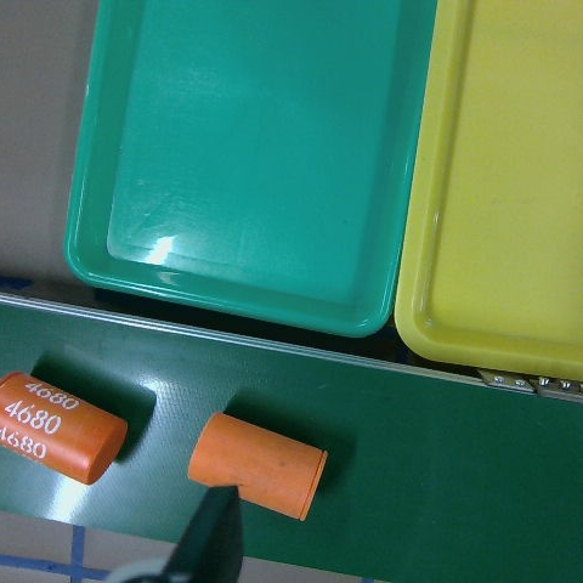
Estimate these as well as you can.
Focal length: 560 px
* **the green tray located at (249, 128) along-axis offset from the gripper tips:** 292 mm
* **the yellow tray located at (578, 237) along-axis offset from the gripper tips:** 285 mm
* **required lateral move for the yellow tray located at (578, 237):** right
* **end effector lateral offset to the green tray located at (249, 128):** left: 103 mm
